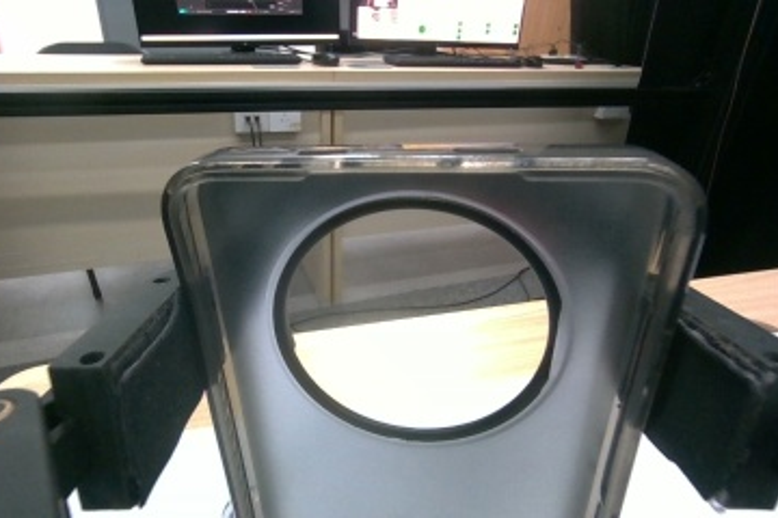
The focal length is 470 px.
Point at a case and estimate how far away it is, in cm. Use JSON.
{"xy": [595, 208], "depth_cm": 6.7}
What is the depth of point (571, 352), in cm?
7.5
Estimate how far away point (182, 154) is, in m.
1.20
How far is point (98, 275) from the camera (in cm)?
177.7
